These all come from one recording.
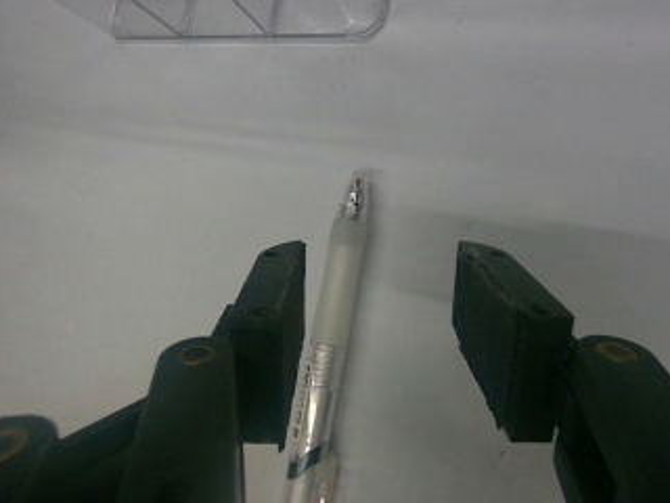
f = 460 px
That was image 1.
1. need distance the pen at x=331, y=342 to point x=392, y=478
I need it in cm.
~4.5 centimetres
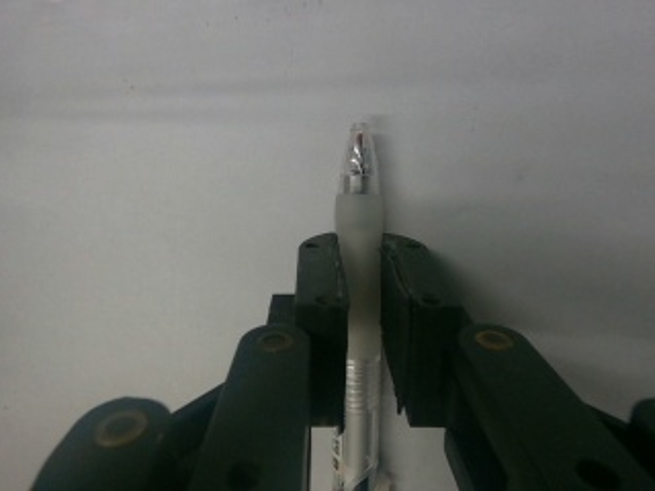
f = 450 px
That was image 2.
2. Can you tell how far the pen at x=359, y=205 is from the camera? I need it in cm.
Roughly 9.1 centimetres.
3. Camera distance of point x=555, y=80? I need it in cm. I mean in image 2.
The depth is 8.9 centimetres.
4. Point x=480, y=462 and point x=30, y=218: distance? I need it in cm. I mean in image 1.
Close to 21.5 centimetres.
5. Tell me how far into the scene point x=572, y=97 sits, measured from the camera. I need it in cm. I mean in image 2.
It's about 8.8 centimetres away.
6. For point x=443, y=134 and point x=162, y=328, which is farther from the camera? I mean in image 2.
I'd go with point x=162, y=328.
